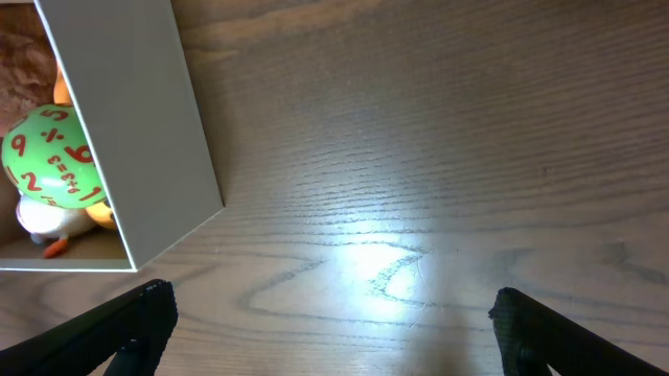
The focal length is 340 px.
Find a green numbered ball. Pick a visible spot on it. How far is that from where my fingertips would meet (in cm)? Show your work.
Where the fingertips would meet: pixel (330, 311), depth ≈ 9.5 cm
Green numbered ball: pixel (47, 158), depth ≈ 19.0 cm
Forward = object depth - fingertip depth = 19.0 - 9.5 = 9.5 cm
Right of the fingertips ≈ -16.0 cm
Down from the fingertips ≈ -5.1 cm
Total distance = sqrt(forward^2 + right^2 + down^2) = sqrt(9.5^2 + (-16.0)^2 + (-5.1)^2) = 19.3 cm
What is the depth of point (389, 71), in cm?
23.2
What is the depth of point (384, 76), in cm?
23.4
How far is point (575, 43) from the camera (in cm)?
20.1
